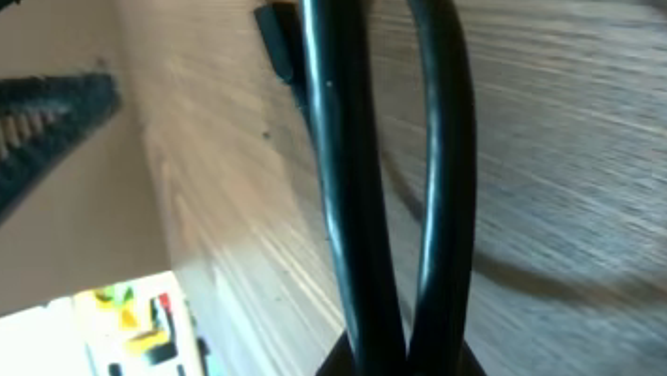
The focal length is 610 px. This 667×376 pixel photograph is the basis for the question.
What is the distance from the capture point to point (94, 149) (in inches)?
30.04

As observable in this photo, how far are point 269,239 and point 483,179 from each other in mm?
194

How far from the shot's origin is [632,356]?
97 mm

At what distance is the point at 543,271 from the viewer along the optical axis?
0.367ft

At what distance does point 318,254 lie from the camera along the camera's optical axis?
0.774 ft

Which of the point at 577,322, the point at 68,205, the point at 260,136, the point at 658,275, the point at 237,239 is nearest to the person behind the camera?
the point at 658,275

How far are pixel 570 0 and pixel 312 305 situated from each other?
197 mm

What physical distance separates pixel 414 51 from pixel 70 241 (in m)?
0.733

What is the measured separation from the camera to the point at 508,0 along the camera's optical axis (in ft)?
0.326

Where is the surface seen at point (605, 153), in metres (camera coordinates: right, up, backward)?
(0.042, 0.005, -0.089)

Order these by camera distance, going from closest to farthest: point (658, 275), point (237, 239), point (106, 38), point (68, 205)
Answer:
1. point (658, 275)
2. point (237, 239)
3. point (106, 38)
4. point (68, 205)

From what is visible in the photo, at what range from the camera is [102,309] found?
2.172 m

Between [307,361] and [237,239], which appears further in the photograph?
[237,239]

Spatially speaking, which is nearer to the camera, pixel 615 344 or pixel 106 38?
pixel 615 344

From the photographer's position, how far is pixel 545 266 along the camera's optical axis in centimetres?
11.1

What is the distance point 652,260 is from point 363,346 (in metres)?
0.048

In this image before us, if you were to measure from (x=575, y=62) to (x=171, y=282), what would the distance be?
81.83 inches

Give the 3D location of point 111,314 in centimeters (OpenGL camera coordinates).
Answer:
(-73.0, -41.7, -218.8)

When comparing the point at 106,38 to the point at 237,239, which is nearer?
the point at 237,239

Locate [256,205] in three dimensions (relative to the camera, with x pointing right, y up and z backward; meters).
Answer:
(-0.037, -0.008, -0.310)

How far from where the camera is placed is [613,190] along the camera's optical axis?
90mm

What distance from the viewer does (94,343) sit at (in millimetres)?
2170

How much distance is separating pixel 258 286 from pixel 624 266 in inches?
11.03
